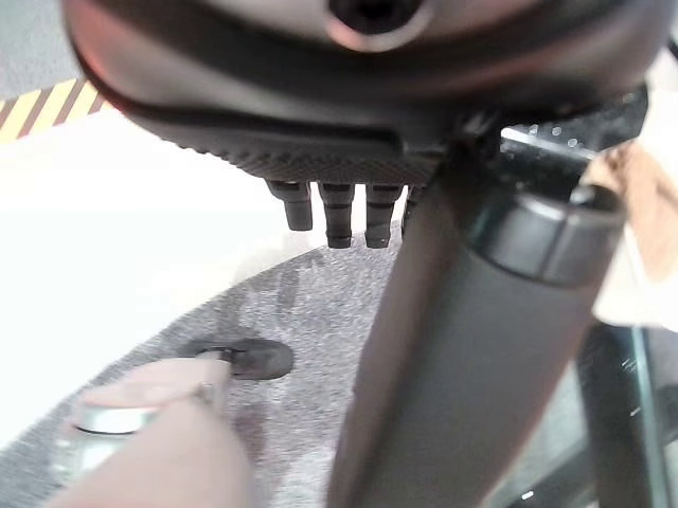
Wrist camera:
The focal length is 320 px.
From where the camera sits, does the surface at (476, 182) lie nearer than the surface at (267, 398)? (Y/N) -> Y
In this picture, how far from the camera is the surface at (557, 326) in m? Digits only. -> 0.047
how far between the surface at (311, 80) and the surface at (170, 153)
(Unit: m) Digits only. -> 0.686
